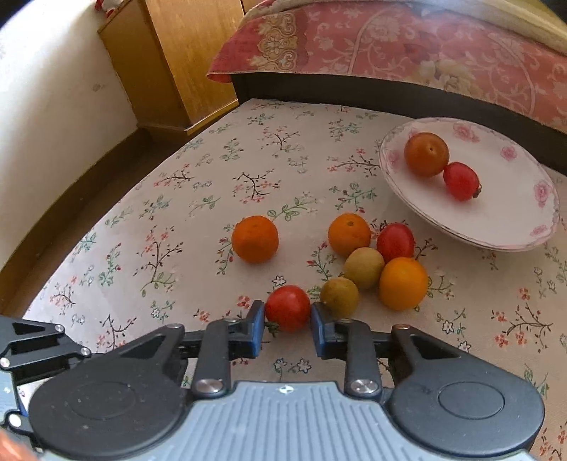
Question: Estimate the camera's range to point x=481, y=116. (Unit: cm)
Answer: 22.6cm

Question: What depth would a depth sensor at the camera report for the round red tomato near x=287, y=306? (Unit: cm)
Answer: 13.1cm

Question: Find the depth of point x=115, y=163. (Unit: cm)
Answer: 94.0cm

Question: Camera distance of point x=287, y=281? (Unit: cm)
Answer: 18.9cm

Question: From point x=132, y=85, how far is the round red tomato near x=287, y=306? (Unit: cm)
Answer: 107.3cm

